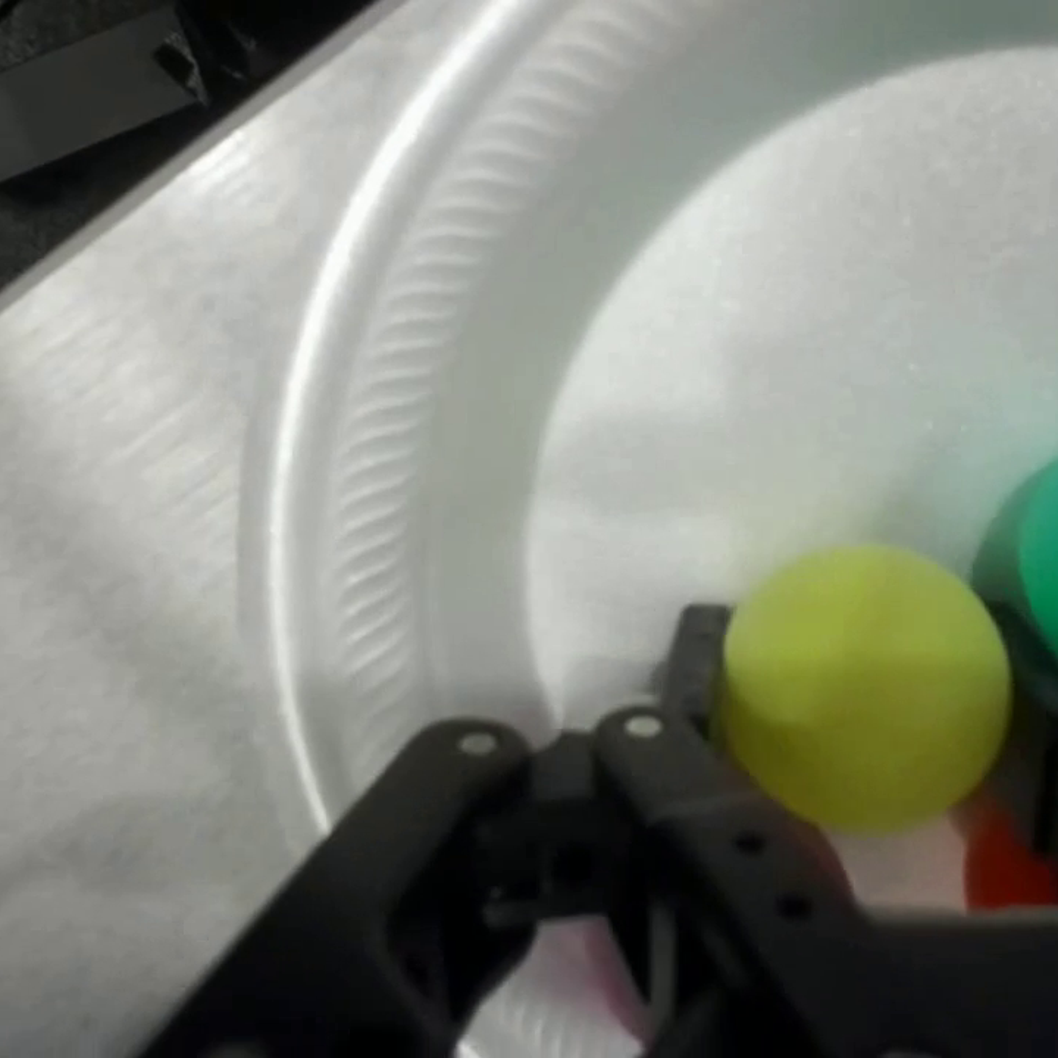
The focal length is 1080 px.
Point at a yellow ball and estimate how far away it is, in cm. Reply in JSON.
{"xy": [867, 691], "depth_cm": 14.1}
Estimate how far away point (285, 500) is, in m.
0.15
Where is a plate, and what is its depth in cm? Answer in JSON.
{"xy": [955, 279], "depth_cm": 16.0}
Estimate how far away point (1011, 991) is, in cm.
8.8
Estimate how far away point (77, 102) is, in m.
0.81
